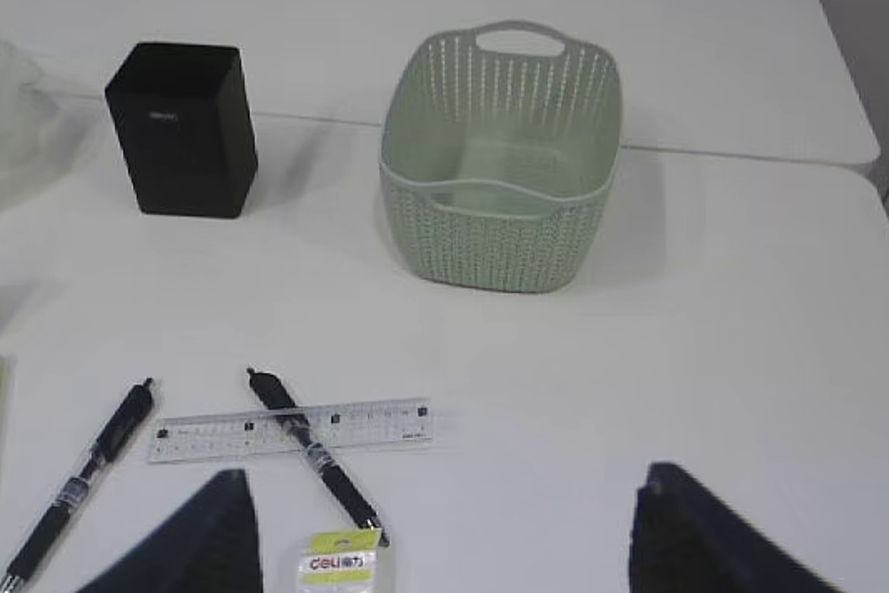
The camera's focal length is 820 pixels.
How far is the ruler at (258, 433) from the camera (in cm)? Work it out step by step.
Physical span ≈ 16.0 cm
Endpoints: (150, 443), (430, 418)
Span in pixels = √((430 − 150)² + (443 − 418)²) = 281 px
Depth = focal length × physical span ÷ span in pixels = 820 × 16.0 ÷ 281 = 46.7 cm
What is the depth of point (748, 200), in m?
0.63
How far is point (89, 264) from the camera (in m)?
0.57
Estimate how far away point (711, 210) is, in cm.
62.4
